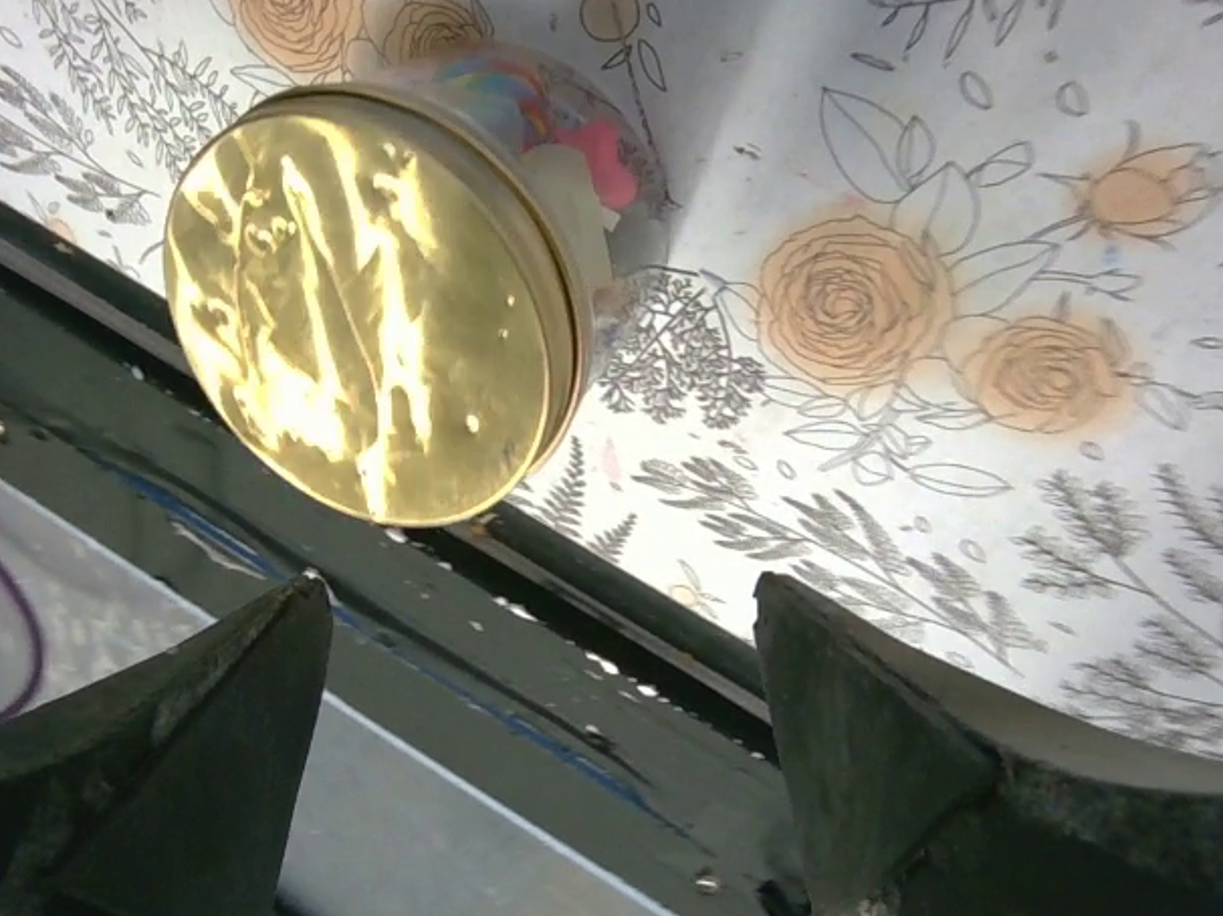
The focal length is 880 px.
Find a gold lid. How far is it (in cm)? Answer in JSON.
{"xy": [368, 271], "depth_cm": 15.1}
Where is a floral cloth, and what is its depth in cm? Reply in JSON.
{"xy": [991, 394], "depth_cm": 18.4}
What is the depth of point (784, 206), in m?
0.181
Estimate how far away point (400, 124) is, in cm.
14.0
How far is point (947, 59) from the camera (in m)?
0.154
